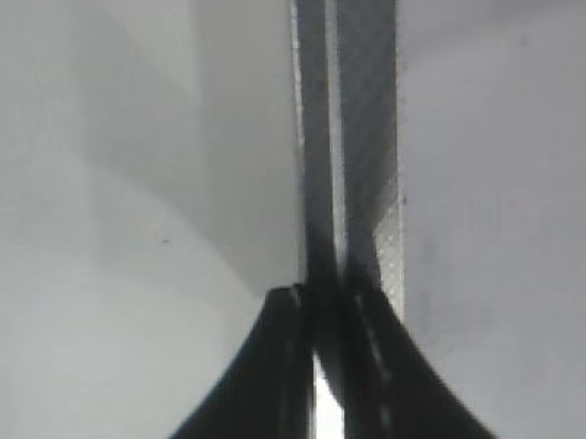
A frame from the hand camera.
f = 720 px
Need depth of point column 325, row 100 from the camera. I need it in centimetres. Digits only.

10.7

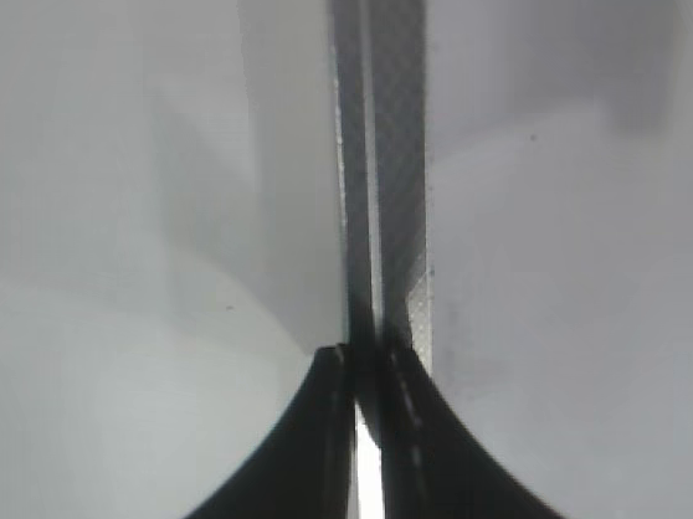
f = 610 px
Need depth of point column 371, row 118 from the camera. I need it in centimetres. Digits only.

10.8

